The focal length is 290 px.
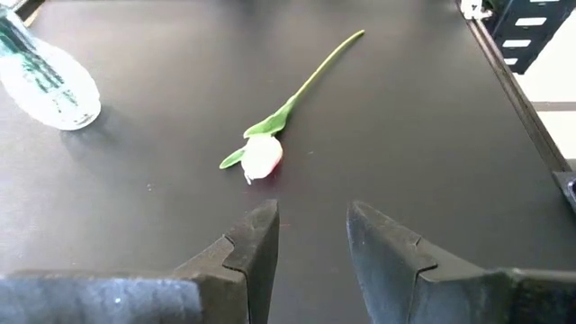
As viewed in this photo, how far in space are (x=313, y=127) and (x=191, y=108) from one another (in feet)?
0.49

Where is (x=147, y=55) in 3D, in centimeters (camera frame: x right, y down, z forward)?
(-20.4, -15.6, 41.3)

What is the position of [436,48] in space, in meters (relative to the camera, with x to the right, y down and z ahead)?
(0.196, -0.157, 0.388)

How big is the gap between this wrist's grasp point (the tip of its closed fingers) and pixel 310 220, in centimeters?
15.6

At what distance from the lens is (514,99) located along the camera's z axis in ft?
1.08

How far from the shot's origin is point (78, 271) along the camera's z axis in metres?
0.25

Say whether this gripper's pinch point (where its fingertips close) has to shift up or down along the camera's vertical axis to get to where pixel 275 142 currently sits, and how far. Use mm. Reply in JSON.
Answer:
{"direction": "up", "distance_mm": 40}

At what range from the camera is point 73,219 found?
275mm

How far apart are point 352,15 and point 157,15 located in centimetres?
31.3

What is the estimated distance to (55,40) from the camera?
449 mm

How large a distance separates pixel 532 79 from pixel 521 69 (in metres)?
1.24

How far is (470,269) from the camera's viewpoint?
0.199 feet

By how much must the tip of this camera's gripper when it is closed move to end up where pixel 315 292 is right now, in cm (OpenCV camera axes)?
(1.0, 8.1, 11.9)

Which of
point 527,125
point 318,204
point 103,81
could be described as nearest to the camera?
point 318,204

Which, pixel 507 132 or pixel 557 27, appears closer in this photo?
pixel 507 132

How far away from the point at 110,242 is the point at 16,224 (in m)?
0.10

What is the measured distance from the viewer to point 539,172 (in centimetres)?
27.6

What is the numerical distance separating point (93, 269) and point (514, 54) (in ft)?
2.51

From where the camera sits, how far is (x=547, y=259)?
232mm

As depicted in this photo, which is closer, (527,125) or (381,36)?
(527,125)

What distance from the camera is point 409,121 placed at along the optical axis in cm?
31.9

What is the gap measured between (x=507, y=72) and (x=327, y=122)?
0.24 meters

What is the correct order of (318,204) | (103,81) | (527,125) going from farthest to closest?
1. (103,81)
2. (527,125)
3. (318,204)

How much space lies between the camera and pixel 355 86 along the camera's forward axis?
35.4cm

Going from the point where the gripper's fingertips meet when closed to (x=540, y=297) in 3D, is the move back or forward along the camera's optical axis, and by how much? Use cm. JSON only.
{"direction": "back", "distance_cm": 7.4}

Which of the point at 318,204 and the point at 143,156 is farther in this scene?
the point at 143,156

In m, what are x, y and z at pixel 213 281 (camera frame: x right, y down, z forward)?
(-0.010, 0.014, 0.036)
